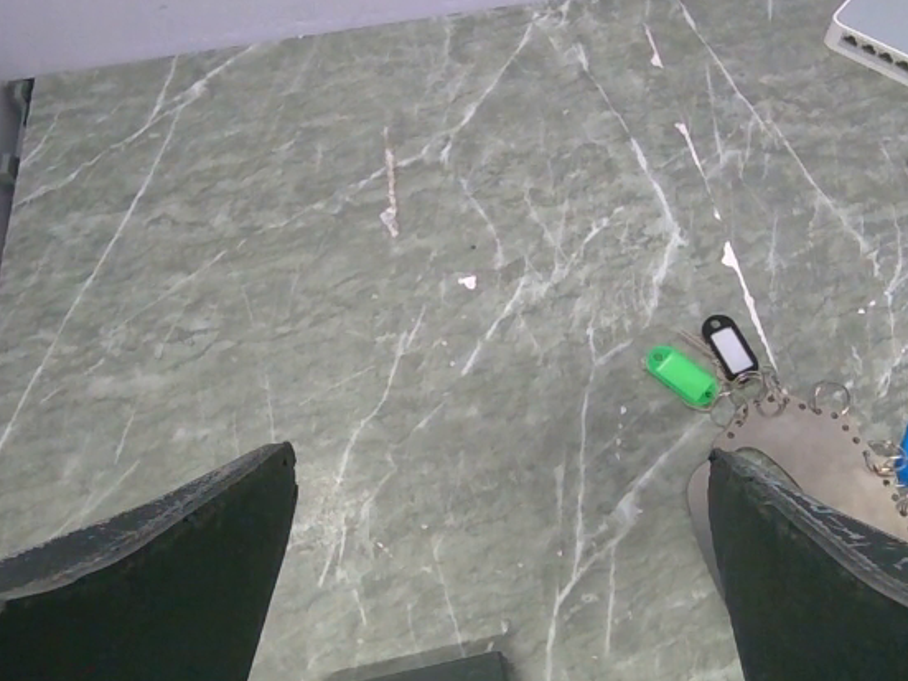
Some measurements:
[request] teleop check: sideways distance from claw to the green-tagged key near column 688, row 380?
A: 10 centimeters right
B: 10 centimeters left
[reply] A
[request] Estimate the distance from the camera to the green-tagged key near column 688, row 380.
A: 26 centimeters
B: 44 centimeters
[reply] B
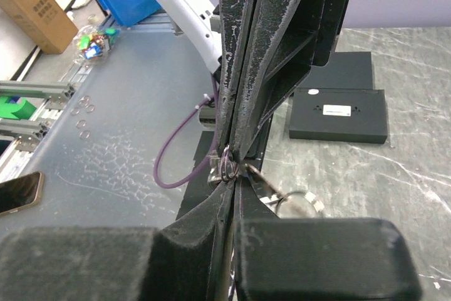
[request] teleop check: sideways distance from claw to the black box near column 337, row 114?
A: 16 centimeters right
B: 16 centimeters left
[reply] A
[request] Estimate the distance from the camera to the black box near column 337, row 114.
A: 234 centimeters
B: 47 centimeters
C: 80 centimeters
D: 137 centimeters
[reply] B
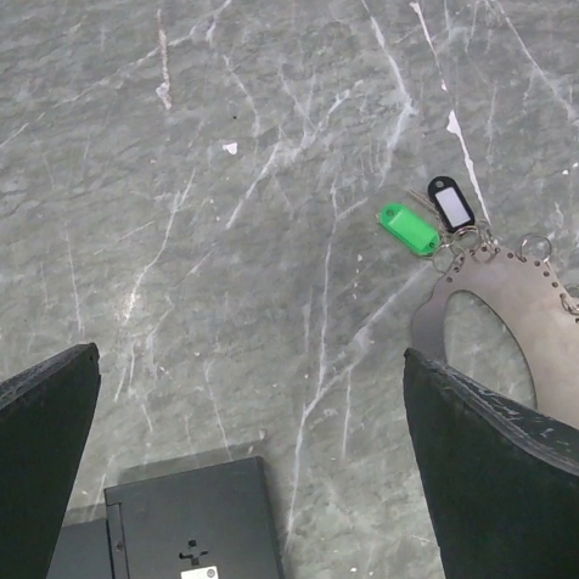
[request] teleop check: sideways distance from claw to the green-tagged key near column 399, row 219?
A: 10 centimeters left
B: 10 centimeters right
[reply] B
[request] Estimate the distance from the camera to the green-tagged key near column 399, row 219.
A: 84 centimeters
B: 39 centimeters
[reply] B
